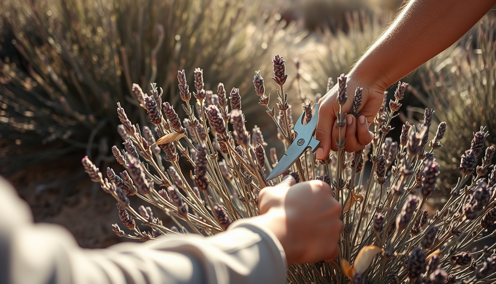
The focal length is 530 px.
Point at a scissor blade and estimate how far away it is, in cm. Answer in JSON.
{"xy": [287, 159], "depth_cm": 66.0}
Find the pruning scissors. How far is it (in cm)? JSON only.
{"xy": [298, 144], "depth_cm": 66.7}
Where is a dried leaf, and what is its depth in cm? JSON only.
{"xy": [169, 138], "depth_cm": 65.5}
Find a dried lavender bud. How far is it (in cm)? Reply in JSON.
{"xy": [426, 125], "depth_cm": 67.3}
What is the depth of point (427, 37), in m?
0.703
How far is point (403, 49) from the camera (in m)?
0.704
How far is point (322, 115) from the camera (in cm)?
69.5
